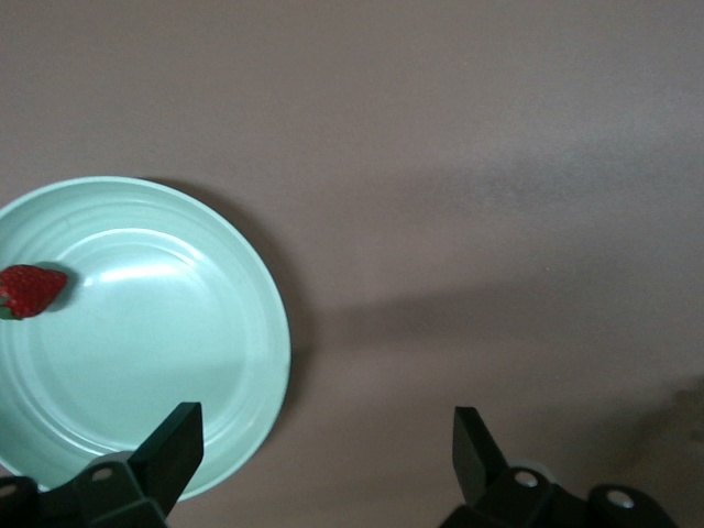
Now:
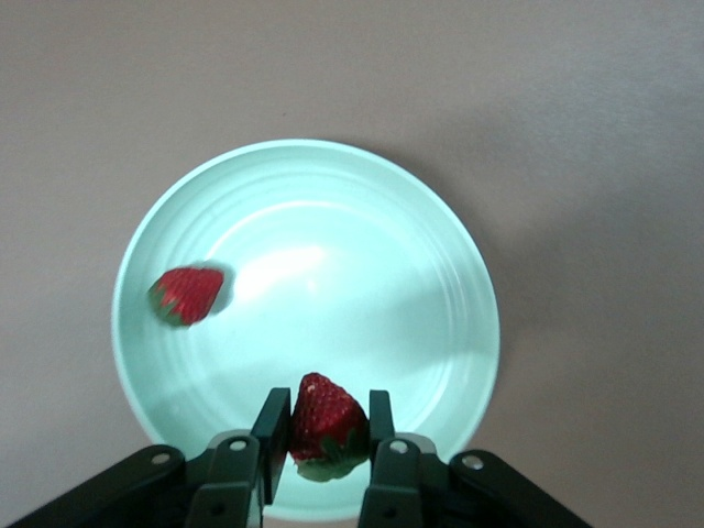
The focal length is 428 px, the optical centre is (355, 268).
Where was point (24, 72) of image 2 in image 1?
out of view
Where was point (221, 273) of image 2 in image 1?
[66, 276]
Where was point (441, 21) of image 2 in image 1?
[300, 108]
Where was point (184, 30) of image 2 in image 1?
[74, 55]
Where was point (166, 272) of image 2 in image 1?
[9, 267]
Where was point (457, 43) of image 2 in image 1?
[309, 129]
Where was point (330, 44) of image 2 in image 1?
[204, 103]
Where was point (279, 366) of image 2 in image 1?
[106, 368]
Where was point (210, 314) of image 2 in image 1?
[47, 311]
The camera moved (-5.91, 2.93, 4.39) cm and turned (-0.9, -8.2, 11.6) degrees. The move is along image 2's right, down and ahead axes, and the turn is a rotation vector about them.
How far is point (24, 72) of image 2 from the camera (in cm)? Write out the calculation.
Same point in image 1: out of view, so can't triangulate
Depth by eye ≈ 23.5 cm
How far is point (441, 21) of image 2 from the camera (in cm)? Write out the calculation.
Same point in image 1: (300, 108)
Lens distortion: small
Without the rotation = (300, 108) rotated by (0.9, 8.2, -11.6) degrees = (330, 111)
Parallax in x = 330 − 441 = -111 px
Pixels from centre = 330 − 355 = -25 px
Depth = (focal length × move right − pixels from centre × move ahead) / parallax = (428 × (-5.91) − (-25) × 4.39) / (-111) = (-2529.48 − (-109.75)) / (-111) = -2419.73 / (-111) = 21.8 cm
